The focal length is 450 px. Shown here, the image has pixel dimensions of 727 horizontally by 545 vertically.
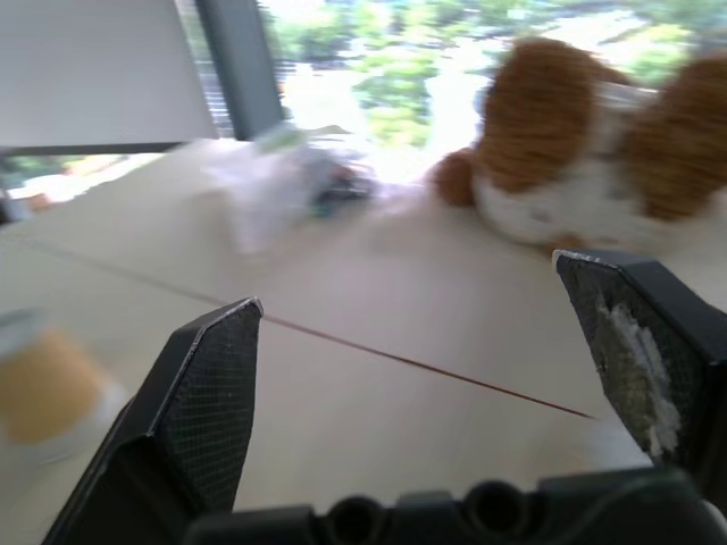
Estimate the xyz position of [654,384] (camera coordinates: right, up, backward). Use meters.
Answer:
(0.045, -0.017, -0.067)

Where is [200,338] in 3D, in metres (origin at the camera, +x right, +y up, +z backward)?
(-0.026, -0.011, -0.075)

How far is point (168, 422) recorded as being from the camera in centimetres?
6.2

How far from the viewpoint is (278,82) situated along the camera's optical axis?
3.734ft

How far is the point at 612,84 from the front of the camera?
295 mm

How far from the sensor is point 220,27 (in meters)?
0.962

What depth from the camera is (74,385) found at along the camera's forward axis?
29.1 centimetres

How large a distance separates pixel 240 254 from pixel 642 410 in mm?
378

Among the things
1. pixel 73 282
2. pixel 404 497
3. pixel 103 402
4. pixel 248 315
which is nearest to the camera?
pixel 404 497

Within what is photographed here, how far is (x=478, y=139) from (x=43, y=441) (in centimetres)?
36.1

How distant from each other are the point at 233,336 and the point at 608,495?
0.214ft

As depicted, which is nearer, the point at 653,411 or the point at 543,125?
the point at 653,411

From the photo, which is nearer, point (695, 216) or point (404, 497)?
point (404, 497)

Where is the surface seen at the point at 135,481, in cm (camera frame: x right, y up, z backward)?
(-2.9, -2.8, -5.8)

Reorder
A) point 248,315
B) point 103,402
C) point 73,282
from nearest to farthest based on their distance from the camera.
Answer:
point 248,315
point 103,402
point 73,282

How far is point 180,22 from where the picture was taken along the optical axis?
0.978 meters

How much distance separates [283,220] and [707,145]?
34.7cm

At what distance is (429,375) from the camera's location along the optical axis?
28.8 cm

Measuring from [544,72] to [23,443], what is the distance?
398 mm

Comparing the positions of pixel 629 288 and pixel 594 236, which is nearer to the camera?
pixel 629 288

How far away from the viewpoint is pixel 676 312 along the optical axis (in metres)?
0.064

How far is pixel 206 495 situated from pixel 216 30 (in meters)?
1.086

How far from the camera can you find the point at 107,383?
11.51 inches
